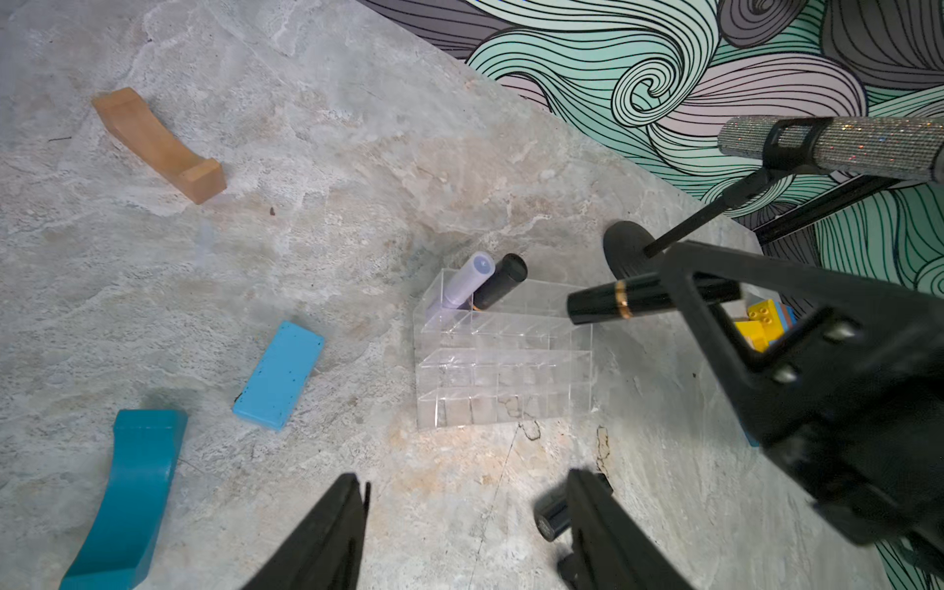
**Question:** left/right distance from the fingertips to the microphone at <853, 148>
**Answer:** right by 31.0 centimeters

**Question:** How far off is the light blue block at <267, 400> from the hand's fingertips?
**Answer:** 15.1 centimeters

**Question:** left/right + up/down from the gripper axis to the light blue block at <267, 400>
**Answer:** left by 11.6 centimeters, then down by 4.8 centimeters

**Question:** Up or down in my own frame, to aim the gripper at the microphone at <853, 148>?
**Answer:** up

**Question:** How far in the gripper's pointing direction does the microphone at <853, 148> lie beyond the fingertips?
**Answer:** 22.5 centimeters

